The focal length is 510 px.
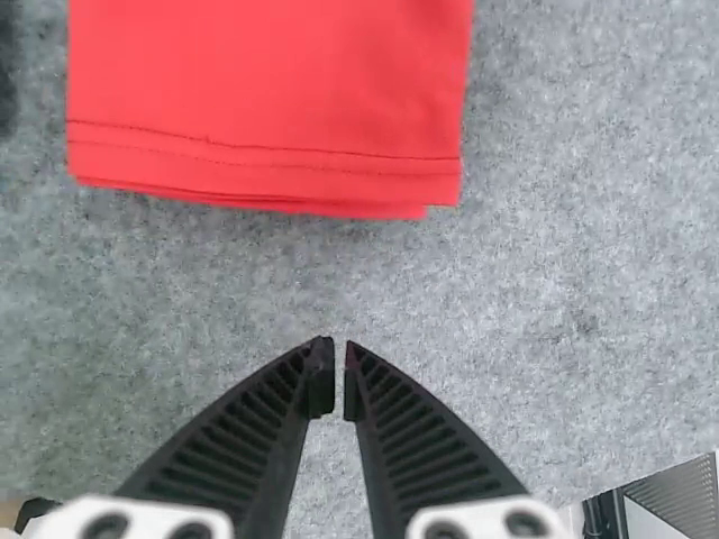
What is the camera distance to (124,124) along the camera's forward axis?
0.170m

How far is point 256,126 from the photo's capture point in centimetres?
18.0

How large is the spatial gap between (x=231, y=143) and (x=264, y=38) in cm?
3.8

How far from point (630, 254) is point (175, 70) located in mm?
234

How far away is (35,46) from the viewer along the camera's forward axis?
0.181m

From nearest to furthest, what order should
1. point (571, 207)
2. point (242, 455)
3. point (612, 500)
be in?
1. point (242, 455)
2. point (571, 207)
3. point (612, 500)

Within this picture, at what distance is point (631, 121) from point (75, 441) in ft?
0.966

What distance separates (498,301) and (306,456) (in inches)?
4.66

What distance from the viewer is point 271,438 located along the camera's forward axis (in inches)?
3.89

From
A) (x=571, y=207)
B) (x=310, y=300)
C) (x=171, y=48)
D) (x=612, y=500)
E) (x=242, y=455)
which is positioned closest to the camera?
(x=242, y=455)

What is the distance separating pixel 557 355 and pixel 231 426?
0.210 m

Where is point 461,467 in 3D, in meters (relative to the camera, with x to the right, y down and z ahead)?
(0.016, 0.035, 0.090)

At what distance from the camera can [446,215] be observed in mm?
237

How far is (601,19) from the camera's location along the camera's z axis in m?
0.244

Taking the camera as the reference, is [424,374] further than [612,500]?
No

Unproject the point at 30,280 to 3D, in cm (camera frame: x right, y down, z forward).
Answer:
(-12.8, 0.4, 19.2)

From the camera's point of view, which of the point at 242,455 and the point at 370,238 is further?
the point at 370,238

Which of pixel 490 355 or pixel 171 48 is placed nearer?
pixel 171 48

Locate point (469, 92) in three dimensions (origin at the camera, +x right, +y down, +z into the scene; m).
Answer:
(0.045, -0.081, 0.231)

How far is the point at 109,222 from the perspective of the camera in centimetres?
19.7

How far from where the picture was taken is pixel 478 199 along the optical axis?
0.789 ft

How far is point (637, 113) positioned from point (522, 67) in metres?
0.069

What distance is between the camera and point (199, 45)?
0.568 feet
